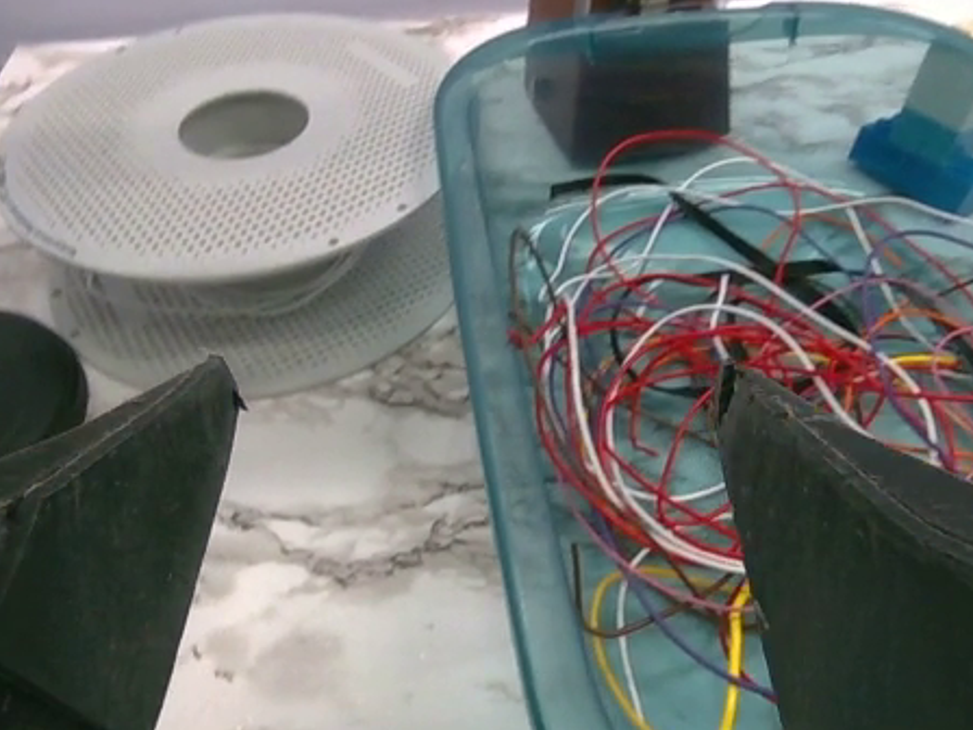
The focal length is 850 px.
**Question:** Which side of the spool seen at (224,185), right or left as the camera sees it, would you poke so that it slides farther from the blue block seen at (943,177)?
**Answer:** right

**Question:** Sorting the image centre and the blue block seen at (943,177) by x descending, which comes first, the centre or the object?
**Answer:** the object

